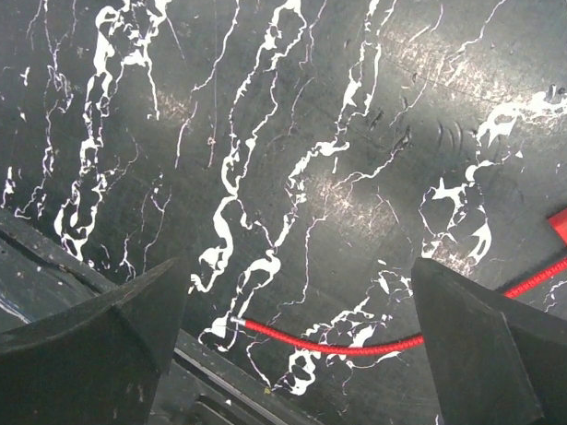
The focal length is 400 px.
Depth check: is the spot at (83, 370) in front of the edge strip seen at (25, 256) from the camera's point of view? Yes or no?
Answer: yes
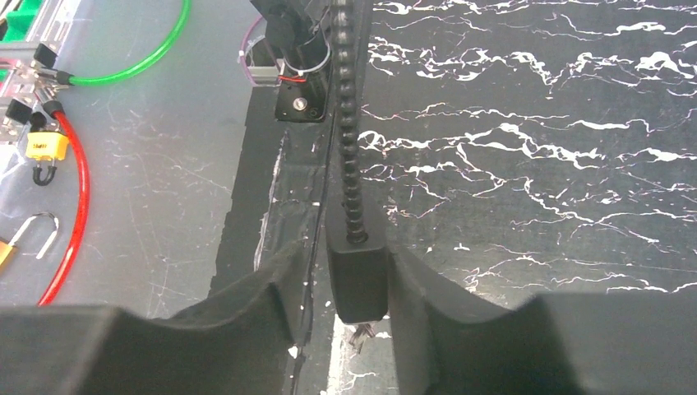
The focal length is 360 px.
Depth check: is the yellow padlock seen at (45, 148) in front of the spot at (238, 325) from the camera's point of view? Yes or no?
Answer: no
